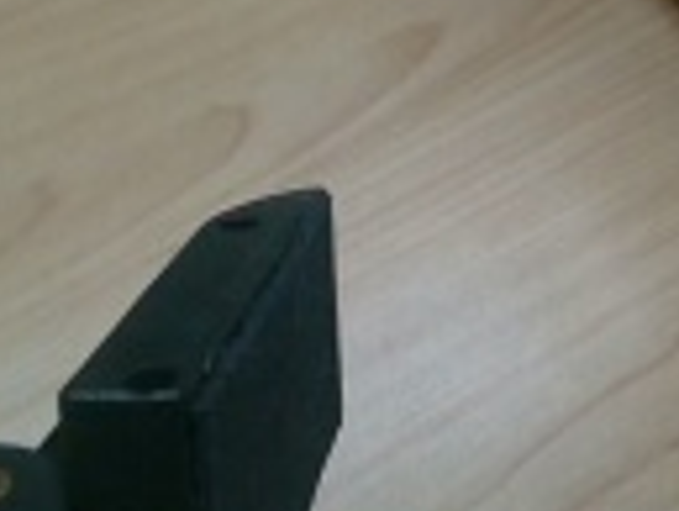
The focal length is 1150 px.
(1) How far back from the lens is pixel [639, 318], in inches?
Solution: 9.0 in
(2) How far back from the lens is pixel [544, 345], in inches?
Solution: 8.8 in
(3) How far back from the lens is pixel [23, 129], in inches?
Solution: 9.8 in
